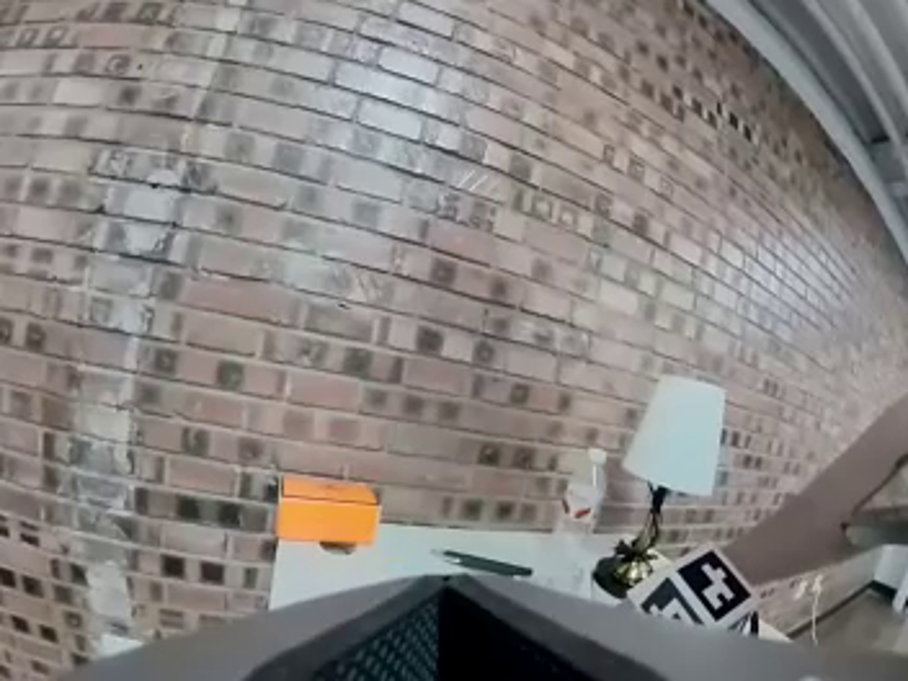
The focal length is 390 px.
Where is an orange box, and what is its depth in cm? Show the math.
Location: (328, 509)
Edges: (280, 507), (379, 520)
Span in the image = √((379 − 280)² + (520 − 507)²) = 100 px
Physical span ≈ 14.9 cm
Distance from the camera = focal length × physical span / span in the image = 390 × 14.9 / 100 = 58.1 cm
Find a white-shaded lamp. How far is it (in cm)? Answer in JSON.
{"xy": [679, 437], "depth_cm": 60.7}
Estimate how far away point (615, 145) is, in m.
0.704
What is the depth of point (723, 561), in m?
0.275
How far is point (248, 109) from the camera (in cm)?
51.0
